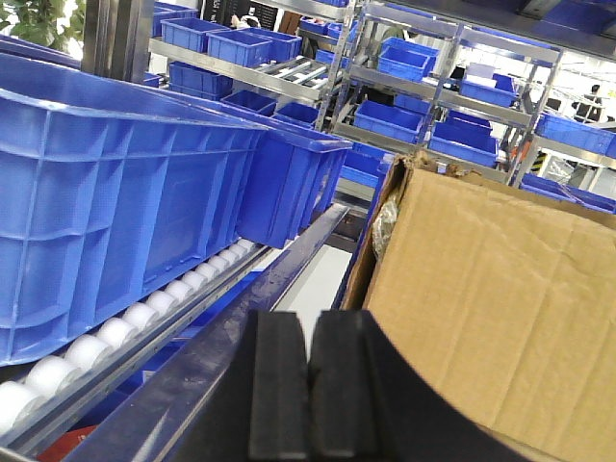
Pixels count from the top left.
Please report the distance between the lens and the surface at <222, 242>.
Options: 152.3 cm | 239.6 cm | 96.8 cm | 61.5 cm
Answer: 61.5 cm
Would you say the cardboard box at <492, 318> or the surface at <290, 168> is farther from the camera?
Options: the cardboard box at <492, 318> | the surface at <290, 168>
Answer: the surface at <290, 168>
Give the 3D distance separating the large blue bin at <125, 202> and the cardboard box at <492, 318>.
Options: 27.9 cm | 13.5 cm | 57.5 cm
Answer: 27.9 cm
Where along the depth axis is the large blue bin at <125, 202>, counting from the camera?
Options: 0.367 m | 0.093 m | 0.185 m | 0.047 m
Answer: 0.367 m
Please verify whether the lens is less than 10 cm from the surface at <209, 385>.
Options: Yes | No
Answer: No
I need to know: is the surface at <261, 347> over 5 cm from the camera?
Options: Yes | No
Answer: Yes
